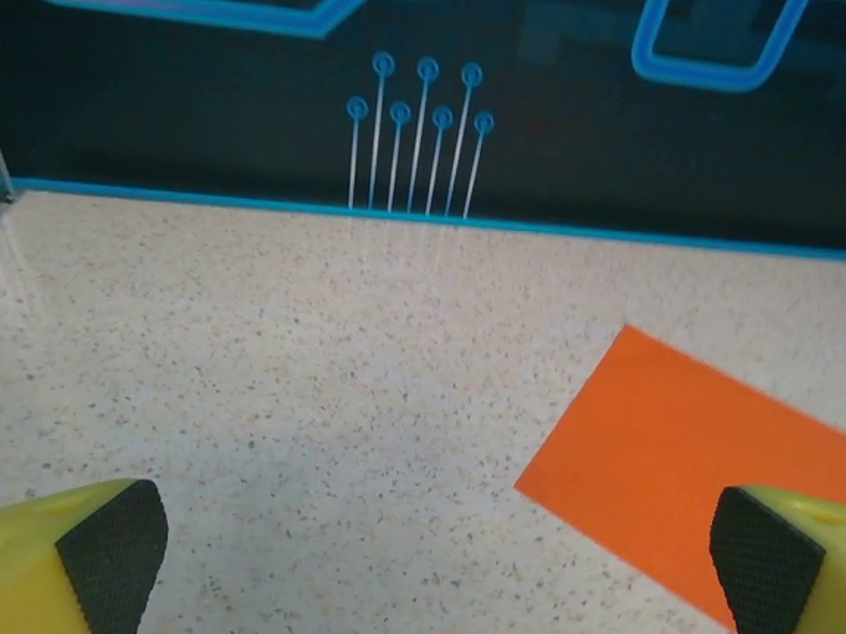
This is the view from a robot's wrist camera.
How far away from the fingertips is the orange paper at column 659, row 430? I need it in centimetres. Approximately 31.4 cm.
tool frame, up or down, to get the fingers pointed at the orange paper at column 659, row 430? Down.
